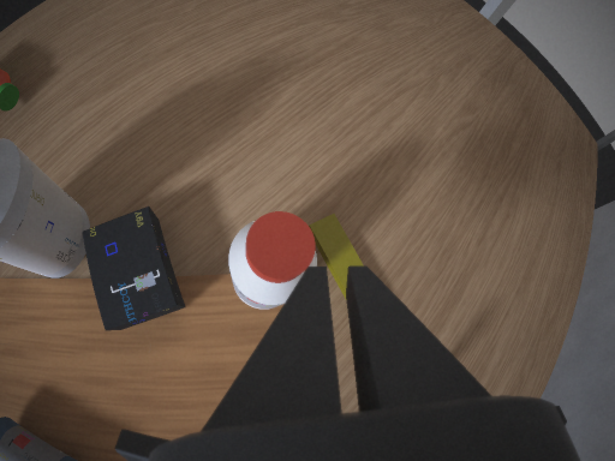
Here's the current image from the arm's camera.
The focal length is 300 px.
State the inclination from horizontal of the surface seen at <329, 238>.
0°
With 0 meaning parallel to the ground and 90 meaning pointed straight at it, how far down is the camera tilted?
69°
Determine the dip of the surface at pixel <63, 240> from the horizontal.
90°
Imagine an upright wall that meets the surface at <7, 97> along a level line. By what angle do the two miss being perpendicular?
89°
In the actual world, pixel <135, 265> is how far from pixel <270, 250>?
4.4 inches
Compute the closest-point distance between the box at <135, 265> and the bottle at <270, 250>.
1.5 inches
